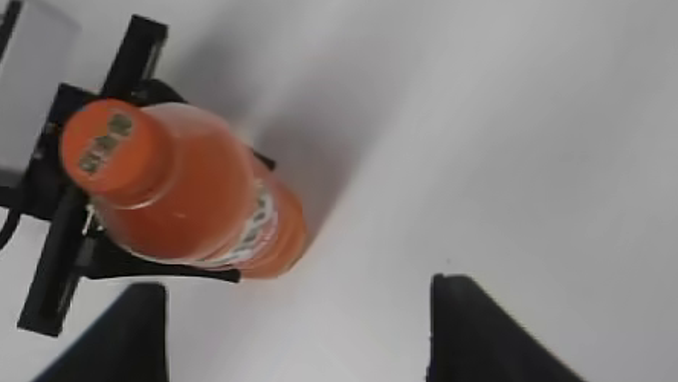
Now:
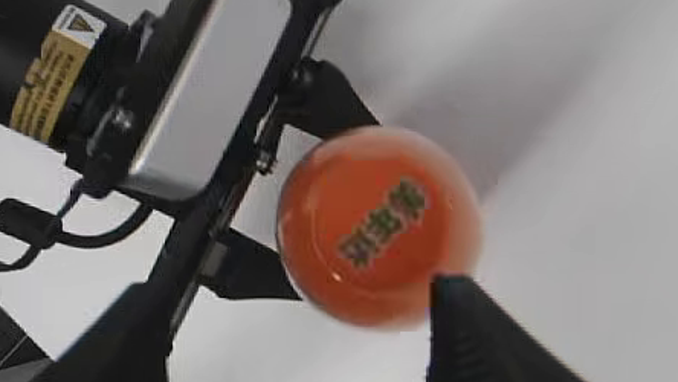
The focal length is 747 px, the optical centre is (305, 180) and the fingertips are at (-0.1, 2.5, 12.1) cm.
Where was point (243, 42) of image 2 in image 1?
[41, 57]
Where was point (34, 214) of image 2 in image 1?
out of view
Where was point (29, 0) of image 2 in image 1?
out of view
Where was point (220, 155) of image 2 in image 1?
[36, 142]
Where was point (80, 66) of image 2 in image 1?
out of view
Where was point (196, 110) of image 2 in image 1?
[7, 109]
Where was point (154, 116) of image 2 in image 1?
out of view
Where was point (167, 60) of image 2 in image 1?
out of view
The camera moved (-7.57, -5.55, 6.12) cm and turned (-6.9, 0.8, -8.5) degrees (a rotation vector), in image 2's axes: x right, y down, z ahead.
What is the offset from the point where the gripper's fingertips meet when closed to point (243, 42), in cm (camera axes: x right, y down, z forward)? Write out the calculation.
Same point in image 1: (41, 57)
Lens distortion: small
Corrected for the turn = (41, 57) rotated by (6.9, -0.8, 8.5) degrees = (50, -79)
Parallax in x = 50 − 243 = -193 px
Pixels from centre = 50 − 305 = -255 px
Depth = (focal length × move right − pixels from centre × move ahead) ÷ parallax = (747 × (-7.57) − (-255) × 6.12) ÷ (-193) = (-5654.79 − (-1560.6)) ÷ (-193) = -4094.19 ÷ (-193) = 21.2 cm
Right of the camera = (x − centre x) × depth ÷ focal length = (243 − 305) × 21.2 ÷ 747 = -1.8 cm
Down from the camera = (y − centre y) × depth ÷ focal length = (42 − 180) × 21.2 ÷ 747 = -3.9 cm
Offset = (right, down, depth) − fingertips = (-1.8, -3.9, 21.2) − (-0.1, 2.5, 12.1) = (-1.7, -6.4, 9.1) cm
Between the fingers? no
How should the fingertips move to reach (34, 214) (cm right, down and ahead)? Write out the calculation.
Same point in image 1: out of view, so can't triangulate
Depth ≈ 31.1 cm
Right of the camera = (x − centre x) × depth ÷ focal length = (34 − 305) × 31.1 ÷ 747 = -11.3 cm
Down from the camera = (y − centre y) × depth ÷ focal length = (214 − 180) × 31.1 ÷ 747 = 1.4 cm
Offset = (right, down, depth) − fingertips = (-11.3, 1.4, 31.1) − (-0.1, 2.5, 12.1) = (-11.2, -1.1, 19.0) cm
Between the fingers? no
